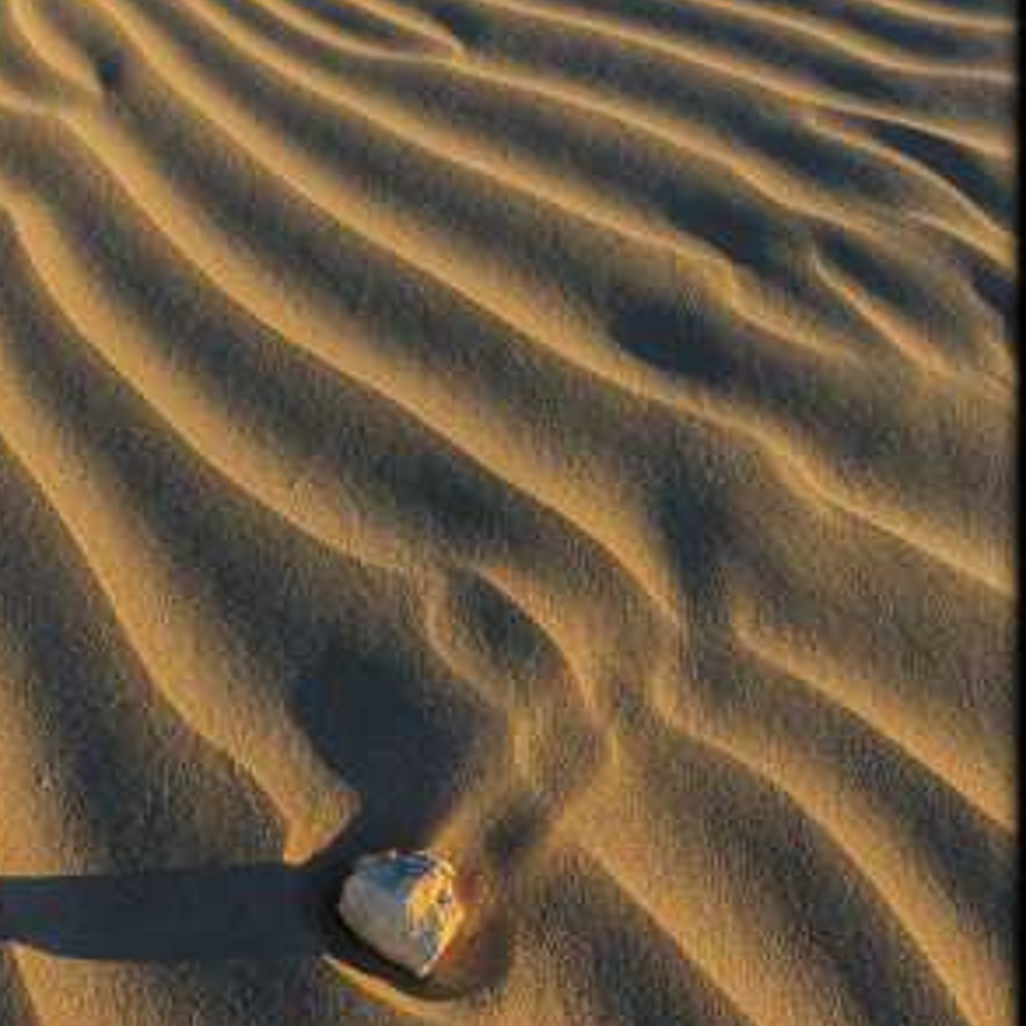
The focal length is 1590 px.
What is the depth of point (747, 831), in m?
0.832
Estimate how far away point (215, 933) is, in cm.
81.0
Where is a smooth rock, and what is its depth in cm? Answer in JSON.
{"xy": [404, 905], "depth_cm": 78.1}
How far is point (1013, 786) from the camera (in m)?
0.846
